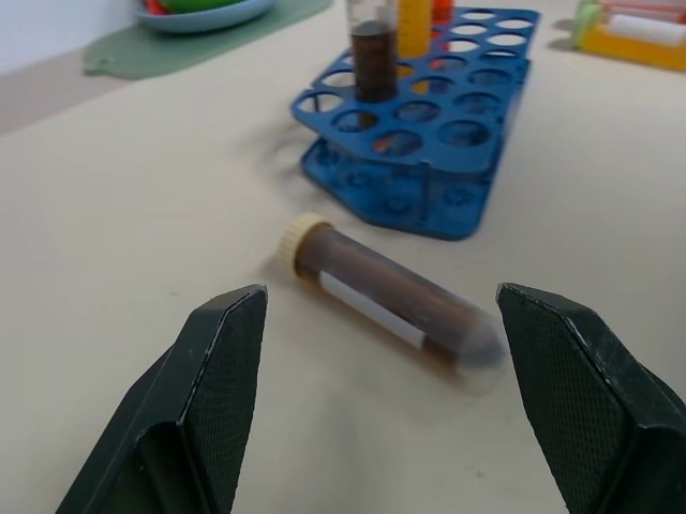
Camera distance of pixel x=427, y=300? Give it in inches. 7.0 in.
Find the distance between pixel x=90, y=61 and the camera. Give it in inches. 20.2 in from the camera.
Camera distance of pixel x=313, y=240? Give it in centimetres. Looks like 20.9 cm.
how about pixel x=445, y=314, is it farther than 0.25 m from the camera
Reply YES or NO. NO.
